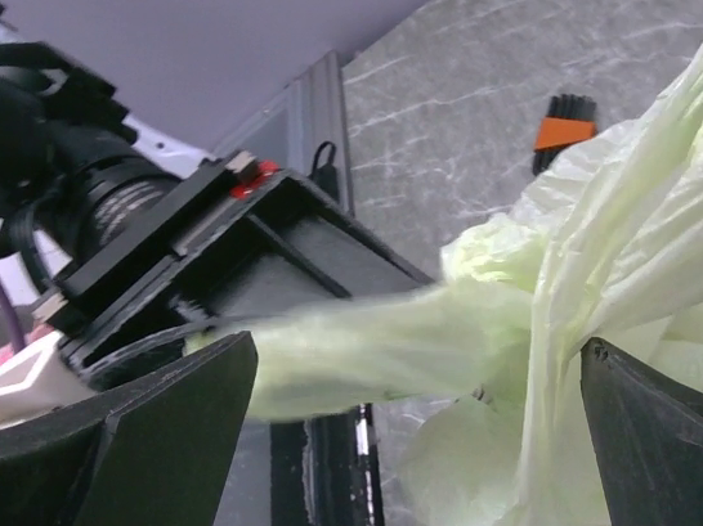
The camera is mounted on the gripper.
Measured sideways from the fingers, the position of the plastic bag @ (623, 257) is 5.4 cm to the right.
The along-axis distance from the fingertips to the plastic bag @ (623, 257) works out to 1.4 cm.
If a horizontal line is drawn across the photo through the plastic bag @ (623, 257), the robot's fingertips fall below it.
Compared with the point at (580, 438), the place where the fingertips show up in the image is higher.
